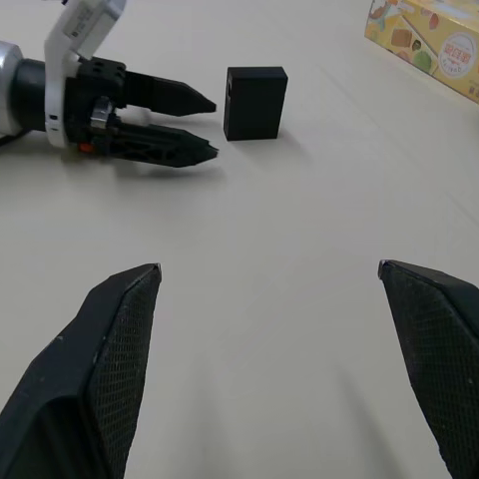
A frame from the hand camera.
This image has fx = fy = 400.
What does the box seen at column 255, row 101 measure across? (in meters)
About 0.046 m across.
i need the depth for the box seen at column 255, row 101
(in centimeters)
30.2 cm from the camera.
